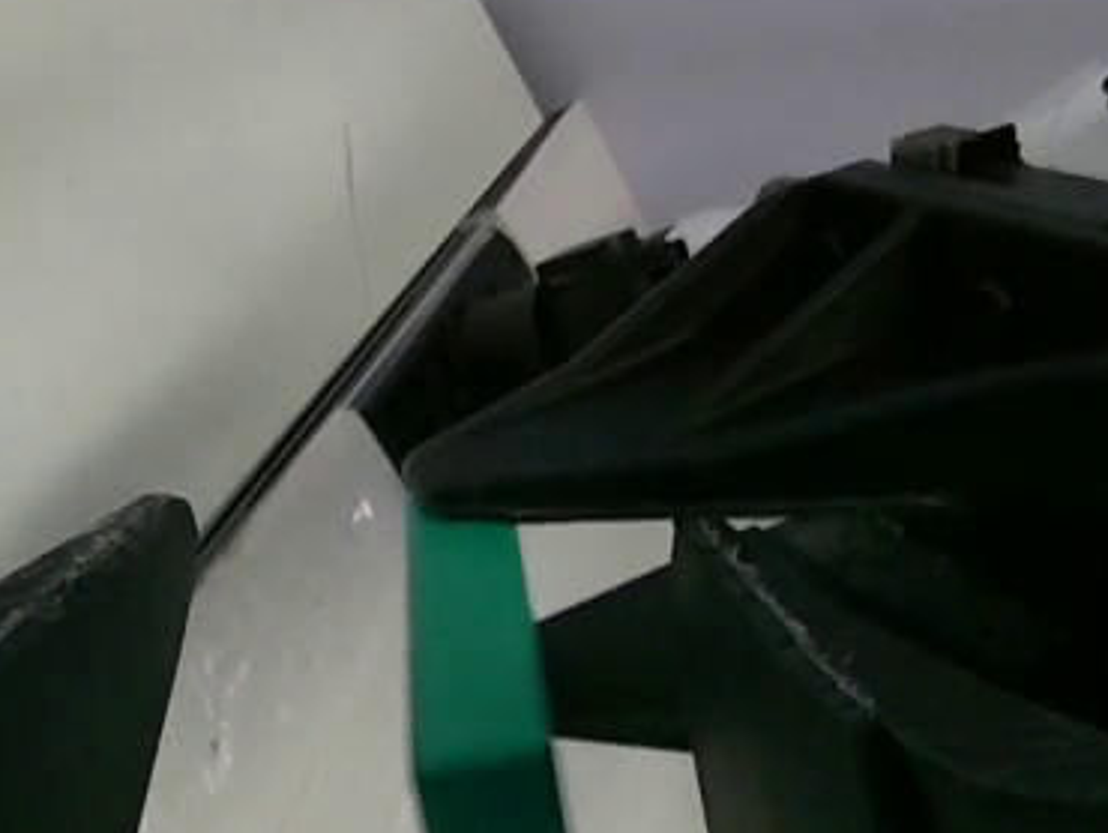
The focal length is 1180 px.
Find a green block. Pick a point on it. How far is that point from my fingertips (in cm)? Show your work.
Where the fingertips would meet: pixel (424, 529), depth ≈ 14.9 cm
Green block: pixel (483, 723), depth ≈ 12.2 cm
Ahead = object depth − fingertip depth = 12.2 − 14.9 = -2.7 cm
Right of the fingertips ≈ 0.7 cm
Down from the fingertips ≈ 1.7 cm
Straight-line distance = √(ahead² + right² + down²) = √((-2.7)² + 0.7² + 1.7²) = 3.3 cm
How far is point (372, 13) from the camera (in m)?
0.676
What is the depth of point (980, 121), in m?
0.753
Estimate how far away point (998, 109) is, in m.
0.746
